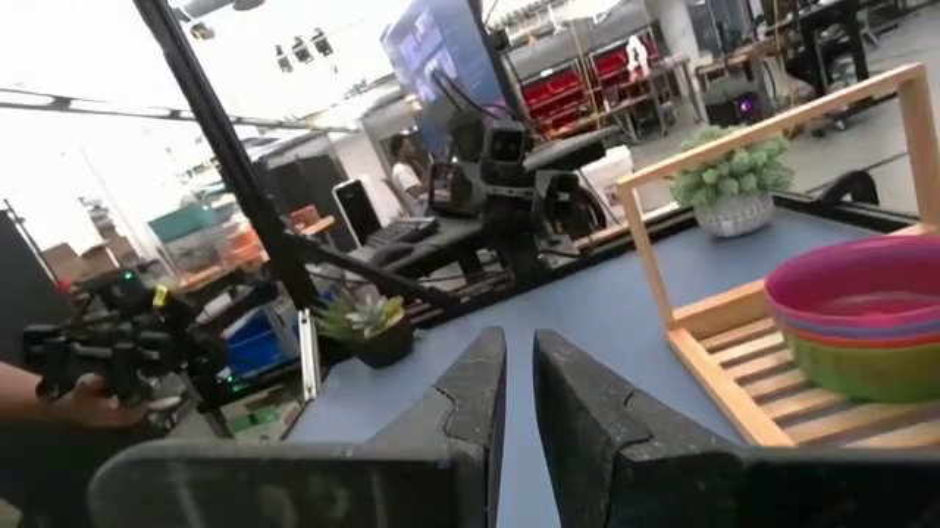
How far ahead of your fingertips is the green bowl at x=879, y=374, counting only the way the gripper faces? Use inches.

5.4

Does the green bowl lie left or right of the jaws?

right

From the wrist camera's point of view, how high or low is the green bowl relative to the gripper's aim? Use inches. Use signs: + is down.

3.9

